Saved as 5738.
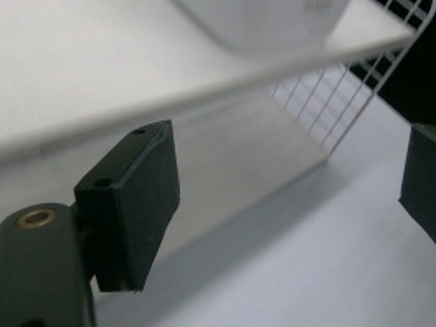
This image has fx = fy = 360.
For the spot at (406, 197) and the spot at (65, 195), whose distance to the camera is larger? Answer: spot at (65, 195)
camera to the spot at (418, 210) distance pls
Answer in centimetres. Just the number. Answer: 9.4
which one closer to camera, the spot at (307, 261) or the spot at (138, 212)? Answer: spot at (138, 212)
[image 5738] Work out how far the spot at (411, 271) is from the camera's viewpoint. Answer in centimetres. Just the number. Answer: 39.2
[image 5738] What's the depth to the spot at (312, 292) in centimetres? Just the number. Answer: 34.6
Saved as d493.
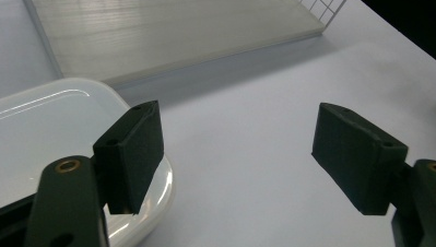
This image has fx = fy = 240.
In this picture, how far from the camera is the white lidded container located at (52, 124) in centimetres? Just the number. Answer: 17.5
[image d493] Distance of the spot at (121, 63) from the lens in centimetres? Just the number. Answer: 24.4
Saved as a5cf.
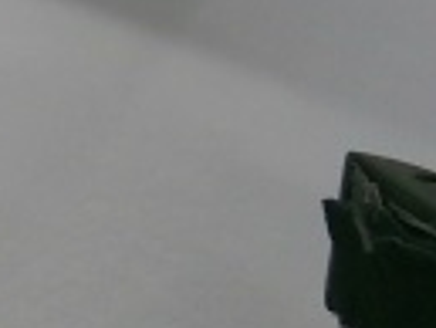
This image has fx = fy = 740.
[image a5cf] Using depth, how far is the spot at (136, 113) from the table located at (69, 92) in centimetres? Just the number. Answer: 2.1
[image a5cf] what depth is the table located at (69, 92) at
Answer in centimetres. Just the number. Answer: 21.4
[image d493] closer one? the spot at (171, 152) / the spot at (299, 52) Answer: spot at (171, 152)
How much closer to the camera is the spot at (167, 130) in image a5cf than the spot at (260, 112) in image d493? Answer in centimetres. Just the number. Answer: 6.1
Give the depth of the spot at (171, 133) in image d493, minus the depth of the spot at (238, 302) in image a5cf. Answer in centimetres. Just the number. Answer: 3.7
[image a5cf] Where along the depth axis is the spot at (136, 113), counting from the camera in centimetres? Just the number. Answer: 21.4
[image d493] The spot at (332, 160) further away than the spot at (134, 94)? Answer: Nope
